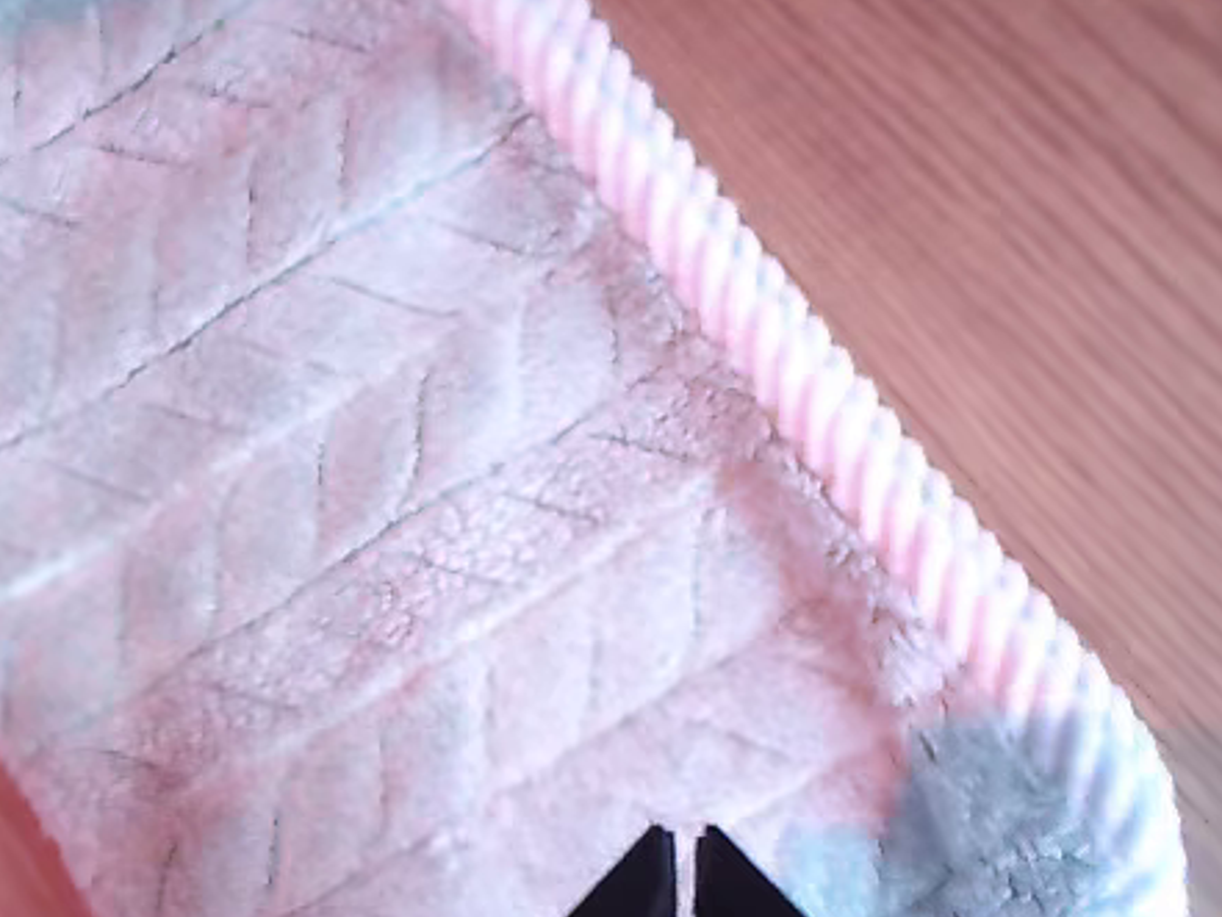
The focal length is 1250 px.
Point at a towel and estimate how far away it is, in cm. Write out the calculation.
Pixel: (342, 511)
Edge pixels: (28, 796), (740, 249)
Apparent size = sqrt((740 - 28)**2 + (796 - 249)**2) = 898 px
Actual size ~ 13.5 cm
Distance = focal length * actual size / apparent size = 1250 * 13.5 / 898 = 18.8 cm
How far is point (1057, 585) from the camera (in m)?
0.188
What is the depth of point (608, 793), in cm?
18.0
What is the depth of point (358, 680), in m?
0.189
